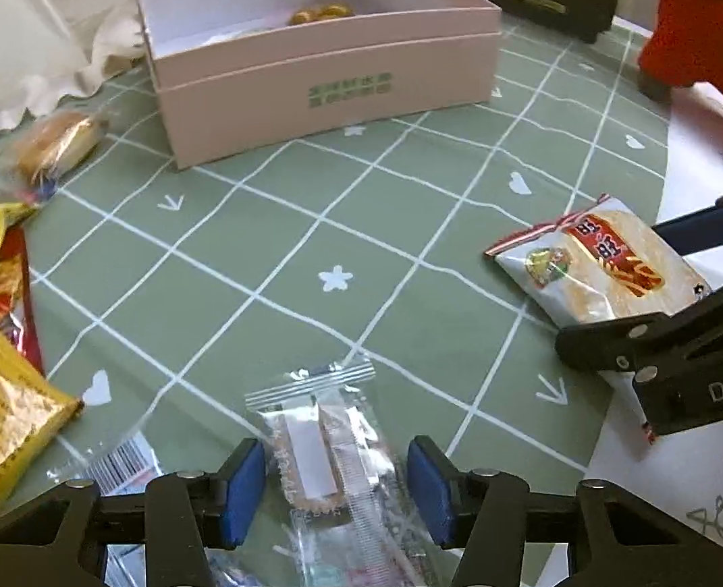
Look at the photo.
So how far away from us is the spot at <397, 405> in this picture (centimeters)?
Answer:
17.8 centimetres.
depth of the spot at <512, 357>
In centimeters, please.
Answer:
It's roughly 19.1 centimetres from the lens.
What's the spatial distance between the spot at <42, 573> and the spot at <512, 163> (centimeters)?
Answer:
My estimate is 27.2 centimetres.
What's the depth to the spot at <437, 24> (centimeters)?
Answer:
The depth is 25.2 centimetres.
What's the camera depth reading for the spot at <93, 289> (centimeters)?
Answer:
About 20.9 centimetres from the camera.
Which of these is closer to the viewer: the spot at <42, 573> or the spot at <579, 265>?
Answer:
Pretty sure it's the spot at <42, 573>.
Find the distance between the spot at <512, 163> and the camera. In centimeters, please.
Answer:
It's roughly 26.5 centimetres from the lens.
